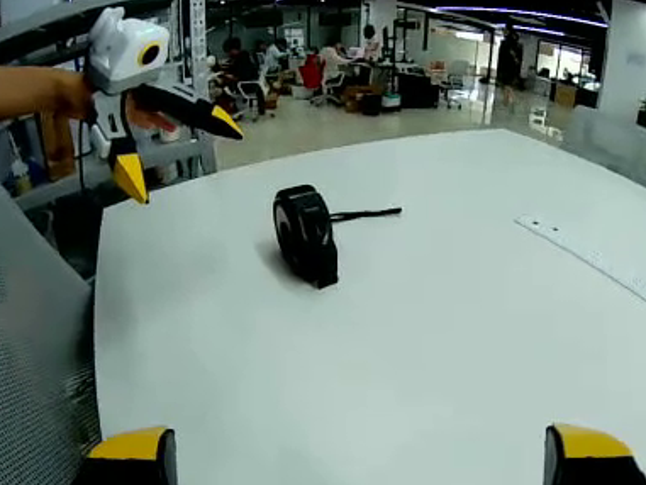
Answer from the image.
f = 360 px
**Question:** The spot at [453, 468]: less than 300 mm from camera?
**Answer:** yes

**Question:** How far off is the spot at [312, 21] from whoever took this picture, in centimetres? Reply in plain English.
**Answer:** In camera coordinates, the spot at [312, 21] has a depth of 546.0 cm.

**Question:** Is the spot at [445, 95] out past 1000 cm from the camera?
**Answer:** no

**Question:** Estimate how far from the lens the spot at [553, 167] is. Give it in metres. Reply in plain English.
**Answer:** Relative to the camera, the spot at [553, 167] sits at a depth of 0.745 m.

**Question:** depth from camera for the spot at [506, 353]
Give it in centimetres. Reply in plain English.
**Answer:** The distance between the lens and the spot at [506, 353] is 28.0 cm.

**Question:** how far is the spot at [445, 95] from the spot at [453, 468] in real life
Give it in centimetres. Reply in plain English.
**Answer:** Between the spot at [453, 468] and the spot at [445, 95], the distance is 575.5 cm.

